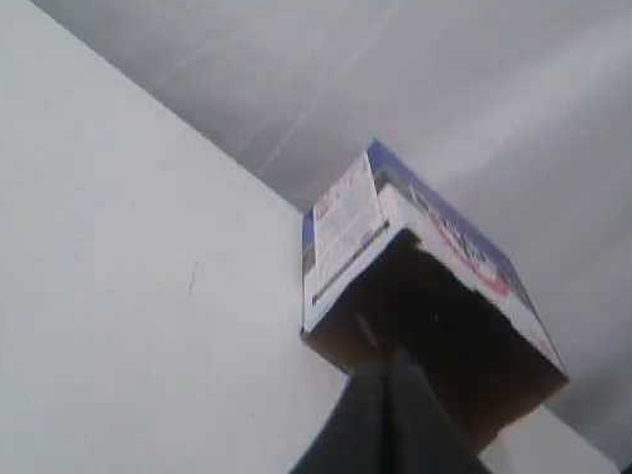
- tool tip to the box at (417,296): 0.42 m
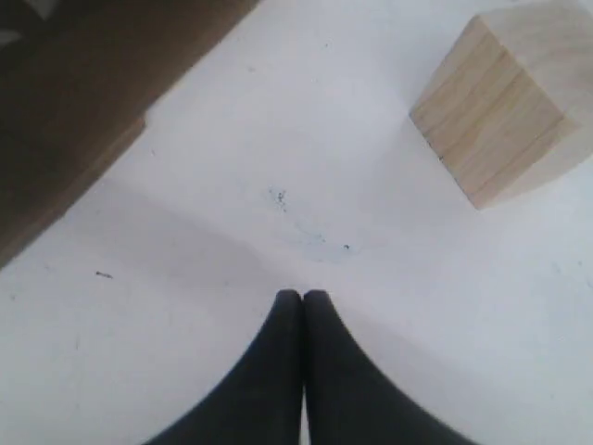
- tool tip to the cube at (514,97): 0.12 m
